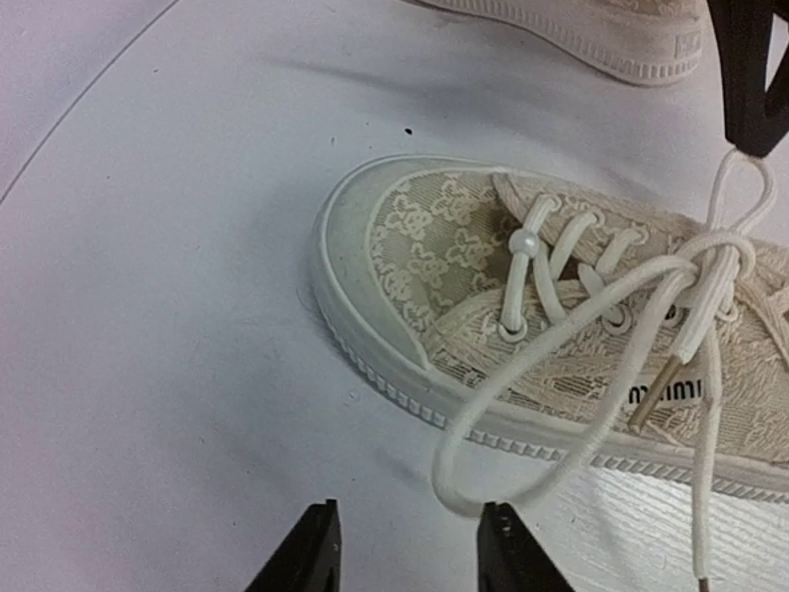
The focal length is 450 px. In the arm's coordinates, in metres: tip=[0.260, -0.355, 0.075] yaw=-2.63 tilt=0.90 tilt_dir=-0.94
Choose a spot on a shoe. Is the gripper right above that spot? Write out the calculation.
Shoe: at (635, 28)
Going straight down, the gripper lands at: (445, 509)
Gap right in the picture ≈ 0.115 m
Gap up in the picture ≈ 0.214 m
Picture right, in the arm's axes = (cos(yaw), sin(yaw)) = (cos(-2.63), sin(-2.63)) = (-0.872, -0.490)
Picture up, in the arm's axes = (-sin(yaw), cos(yaw)) = (0.490, -0.872)
Move = gap right × picture right + gap up × picture up = 0.115 × (-0.872, -0.490) + 0.214 × (0.490, -0.872) = (0.005, -0.243) m
Target = tip + move = (0.260, -0.355) + (0.005, -0.243) = (0.265, -0.598) m
Length of the move = √(0.005² + (-0.243)²) = 0.243 m
Lined up (within 0.02 m)? 0.243 ≥ 0.02, so no
